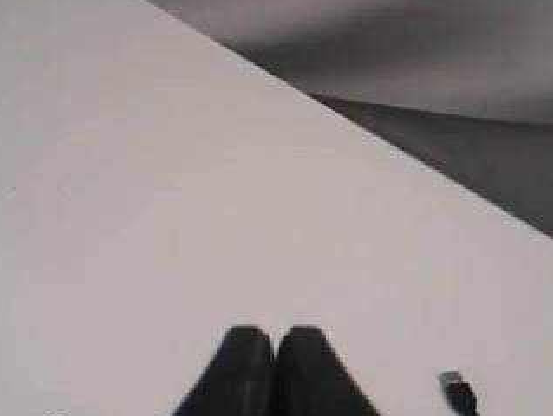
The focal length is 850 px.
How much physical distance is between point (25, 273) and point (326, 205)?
0.821 feet

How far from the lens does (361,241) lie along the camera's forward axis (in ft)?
2.262

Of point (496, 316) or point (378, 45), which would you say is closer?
point (496, 316)

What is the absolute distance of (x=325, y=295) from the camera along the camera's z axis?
0.638 metres

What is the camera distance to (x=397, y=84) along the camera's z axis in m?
0.980

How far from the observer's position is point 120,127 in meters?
0.782

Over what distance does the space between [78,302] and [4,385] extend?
0.273ft

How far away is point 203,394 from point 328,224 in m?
0.610

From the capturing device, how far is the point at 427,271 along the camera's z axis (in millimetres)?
671

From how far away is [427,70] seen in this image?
37.34 inches

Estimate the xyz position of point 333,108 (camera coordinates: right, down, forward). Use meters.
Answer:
(0.070, -0.123, 1.050)

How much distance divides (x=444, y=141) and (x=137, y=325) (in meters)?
0.530

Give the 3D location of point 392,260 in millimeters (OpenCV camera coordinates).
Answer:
(92, 42, 675)

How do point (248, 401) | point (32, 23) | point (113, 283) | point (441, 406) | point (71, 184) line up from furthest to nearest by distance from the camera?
1. point (32, 23)
2. point (71, 184)
3. point (113, 283)
4. point (441, 406)
5. point (248, 401)

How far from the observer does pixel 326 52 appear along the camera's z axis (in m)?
1.004

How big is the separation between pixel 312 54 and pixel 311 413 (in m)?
0.948

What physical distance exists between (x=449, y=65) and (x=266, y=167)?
28.8cm

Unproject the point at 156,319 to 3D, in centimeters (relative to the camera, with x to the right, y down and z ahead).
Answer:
(-8.5, 7.9, 60.4)

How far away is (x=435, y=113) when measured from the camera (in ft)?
3.254

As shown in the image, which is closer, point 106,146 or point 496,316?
point 496,316

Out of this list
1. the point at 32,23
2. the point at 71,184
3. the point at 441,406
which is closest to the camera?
the point at 441,406

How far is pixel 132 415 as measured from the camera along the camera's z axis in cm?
54.1

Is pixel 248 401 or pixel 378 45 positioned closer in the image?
pixel 248 401
